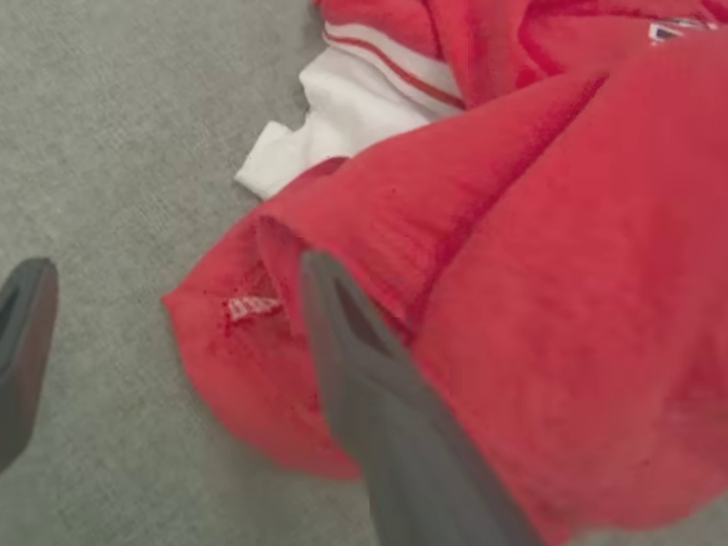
1. Depth of the point at 646,225 from the viewer (cm)? Just the number.
12.4
2. How far back from the lens is the point at 281,464 (cm)? Just the number.
14.5
3. How much further from the camera does the point at 137,347 appear to be than the point at 441,497 (cm)? Just the number.
8.0
4. Tell me the distance from the camera to the point at 285,246. Report lengths in cm. Just the number.
14.2
5. How far does the point at 211,120 lie from the point of view of this shot (cm)? Just the number.
18.5
6. please estimate depth for the point at 402,161
Report lengths in cm. Just the number.
14.1
